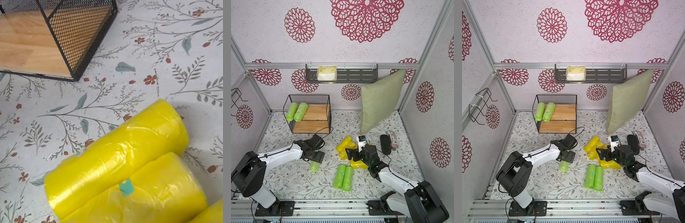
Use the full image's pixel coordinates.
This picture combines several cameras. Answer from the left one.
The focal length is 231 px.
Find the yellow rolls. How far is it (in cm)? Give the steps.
Position in the image: (116, 157)
Endpoints: (49, 203), (181, 119)
Span in the image = sqrt((181 - 49)^2 + (203 - 119)^2) = 156 px
Physical span ≈ 13.4 cm
Distance from the camera = focal length * physical span / span in the image = 231 * 13.4 / 156 = 19.8 cm
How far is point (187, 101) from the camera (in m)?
0.265
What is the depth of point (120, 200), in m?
0.175
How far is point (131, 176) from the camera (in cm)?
19.2
